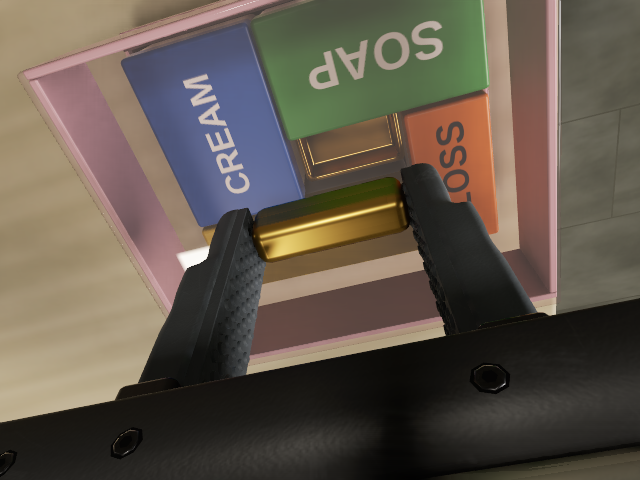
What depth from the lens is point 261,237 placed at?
14.1 centimetres

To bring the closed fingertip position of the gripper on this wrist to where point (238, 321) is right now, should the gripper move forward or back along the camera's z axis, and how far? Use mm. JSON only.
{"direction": "back", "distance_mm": 34}

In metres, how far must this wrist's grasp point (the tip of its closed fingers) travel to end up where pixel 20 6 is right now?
0.18

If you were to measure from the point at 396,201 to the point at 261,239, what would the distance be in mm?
43

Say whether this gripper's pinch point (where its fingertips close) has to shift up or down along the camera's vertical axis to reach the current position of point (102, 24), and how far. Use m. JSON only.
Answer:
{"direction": "up", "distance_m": 0.090}

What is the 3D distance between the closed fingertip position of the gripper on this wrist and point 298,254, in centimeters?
1.9

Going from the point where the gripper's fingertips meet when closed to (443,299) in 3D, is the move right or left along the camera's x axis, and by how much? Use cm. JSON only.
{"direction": "right", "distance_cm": 2.2}

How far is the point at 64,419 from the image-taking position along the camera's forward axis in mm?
72

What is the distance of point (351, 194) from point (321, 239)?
17mm

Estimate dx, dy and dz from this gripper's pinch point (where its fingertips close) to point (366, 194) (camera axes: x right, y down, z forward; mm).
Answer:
(11, -5, -12)

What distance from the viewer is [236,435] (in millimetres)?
60

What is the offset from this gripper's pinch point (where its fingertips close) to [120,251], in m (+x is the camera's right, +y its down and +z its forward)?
(-0.125, 0.016, 0.124)

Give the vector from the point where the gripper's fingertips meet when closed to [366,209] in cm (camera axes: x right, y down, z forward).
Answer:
(1.1, 0.0, -1.6)

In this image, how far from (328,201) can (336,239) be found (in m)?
0.01

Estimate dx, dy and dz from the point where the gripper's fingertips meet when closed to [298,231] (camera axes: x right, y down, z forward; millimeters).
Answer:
(-10, 6, -13)

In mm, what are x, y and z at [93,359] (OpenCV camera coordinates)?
(-163, 86, 327)

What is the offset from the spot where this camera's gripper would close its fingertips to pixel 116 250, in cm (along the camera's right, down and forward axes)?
(-12.7, 1.5, 12.4)

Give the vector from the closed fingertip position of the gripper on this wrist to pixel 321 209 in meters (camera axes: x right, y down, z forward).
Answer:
(-0.003, 0.000, -0.012)

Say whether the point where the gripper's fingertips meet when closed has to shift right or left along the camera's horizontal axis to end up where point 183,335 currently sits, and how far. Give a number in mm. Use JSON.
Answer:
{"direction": "left", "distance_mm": 34}

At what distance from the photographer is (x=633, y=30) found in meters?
0.98
